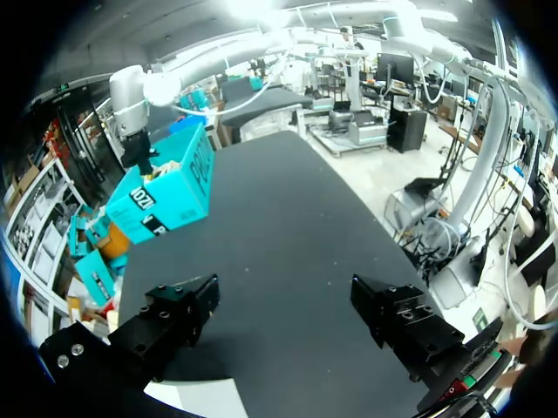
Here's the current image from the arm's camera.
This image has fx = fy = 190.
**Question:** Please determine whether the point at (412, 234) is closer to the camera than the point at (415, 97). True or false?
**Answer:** true

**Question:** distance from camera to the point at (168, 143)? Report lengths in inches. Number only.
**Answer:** 24.0

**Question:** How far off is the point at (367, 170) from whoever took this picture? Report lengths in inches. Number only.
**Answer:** 65.7

